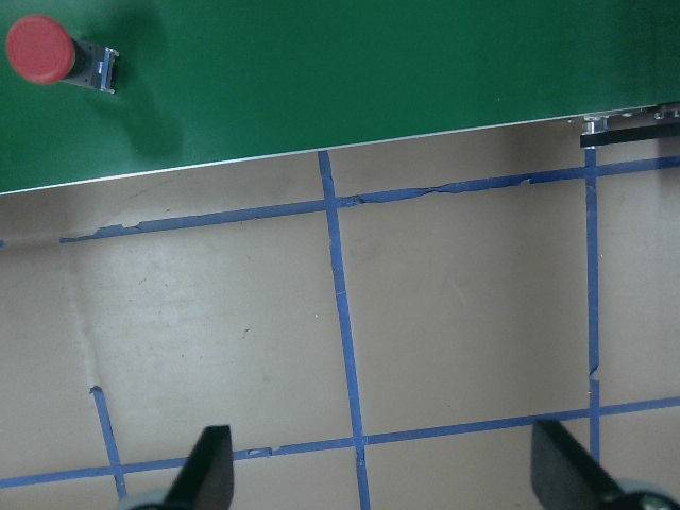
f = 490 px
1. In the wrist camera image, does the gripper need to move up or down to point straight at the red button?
Up in the wrist-cam view.
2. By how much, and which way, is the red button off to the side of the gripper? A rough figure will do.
Probably 0.19 m to the left.
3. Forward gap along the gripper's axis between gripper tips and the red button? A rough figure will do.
Close to 0.15 m.
